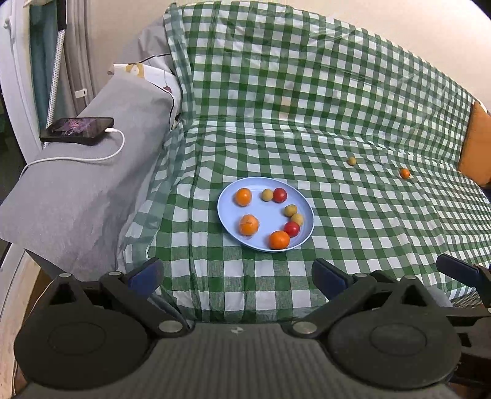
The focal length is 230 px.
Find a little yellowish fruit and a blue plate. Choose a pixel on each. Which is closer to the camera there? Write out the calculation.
Little yellowish fruit: pixel (351, 160), depth: about 63.5 cm
Blue plate: pixel (229, 219), depth: about 43.8 cm
Comparison: 43.8 < 63.5
Answer: blue plate
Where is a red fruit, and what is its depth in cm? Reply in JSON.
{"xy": [291, 229], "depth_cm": 42.3}
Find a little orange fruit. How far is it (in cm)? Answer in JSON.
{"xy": [404, 173], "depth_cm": 63.0}
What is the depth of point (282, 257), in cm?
39.7
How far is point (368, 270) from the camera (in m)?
0.391
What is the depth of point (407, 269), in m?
0.389
